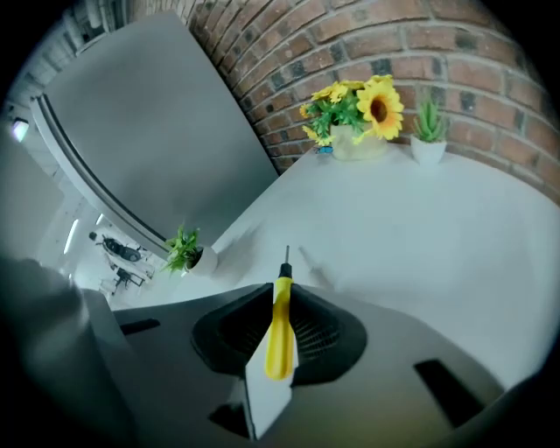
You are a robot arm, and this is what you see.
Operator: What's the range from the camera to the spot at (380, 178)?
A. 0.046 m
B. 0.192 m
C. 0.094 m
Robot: B
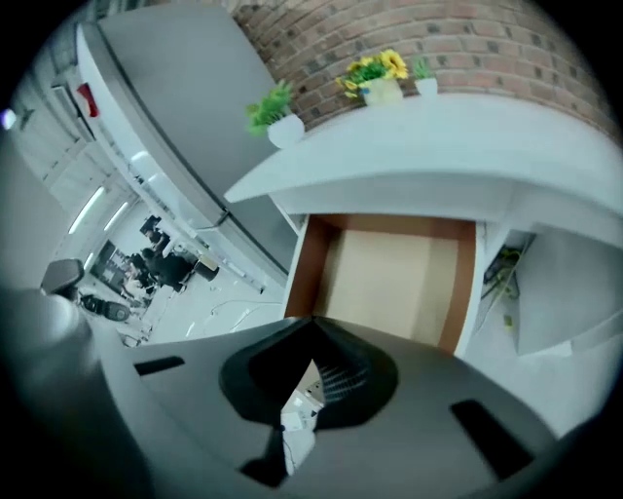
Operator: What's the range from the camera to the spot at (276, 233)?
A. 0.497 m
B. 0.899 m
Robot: A
